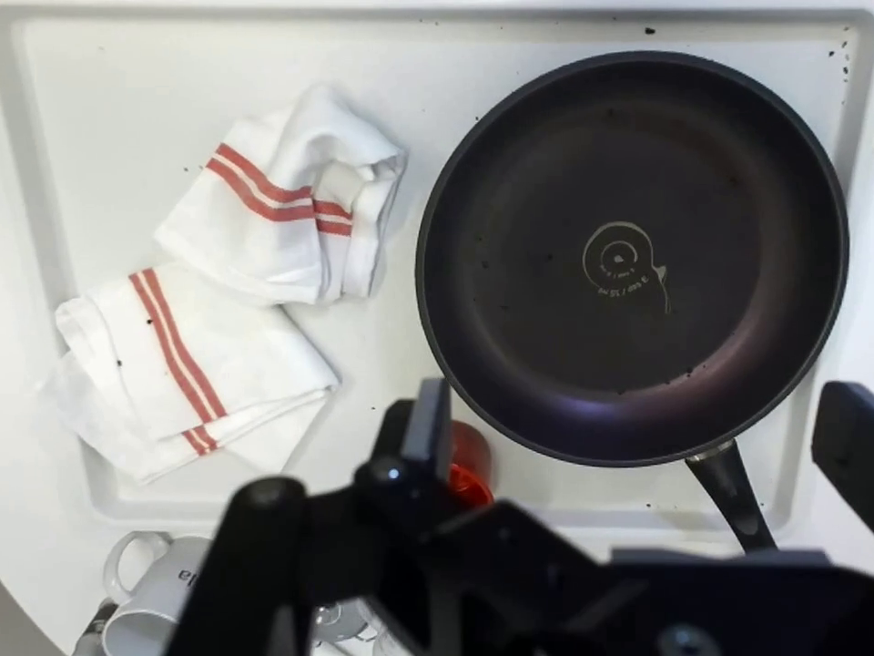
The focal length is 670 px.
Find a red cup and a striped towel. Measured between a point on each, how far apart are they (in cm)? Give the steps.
Red cup: pixel (470, 475), depth ≈ 51.6 cm
Striped towel: pixel (190, 374), depth ≈ 55.7 cm
Difference across the image ≈ 24.6 cm
Depth difference = 55.7 - 51.6 = 4.1 cm
Straight-line distance = √(difference across the image² + depth difference²) = √(24.6² + 4.1²) = 24.9 cm
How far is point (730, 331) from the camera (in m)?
0.545
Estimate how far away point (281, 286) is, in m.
0.484
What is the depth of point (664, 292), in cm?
53.9
